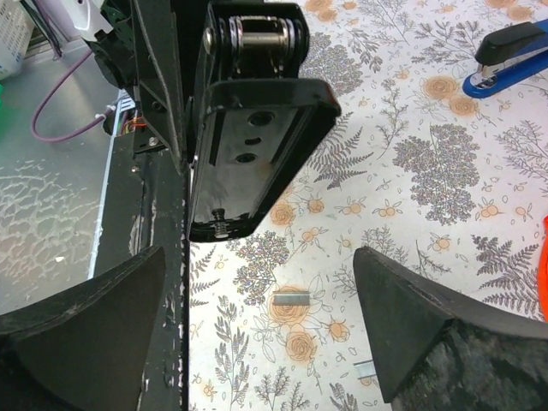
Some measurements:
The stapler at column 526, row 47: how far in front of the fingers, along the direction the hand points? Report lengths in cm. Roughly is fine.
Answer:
Looks like 30 centimetres.
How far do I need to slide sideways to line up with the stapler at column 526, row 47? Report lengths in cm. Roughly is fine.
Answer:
Probably 28 centimetres to the right.
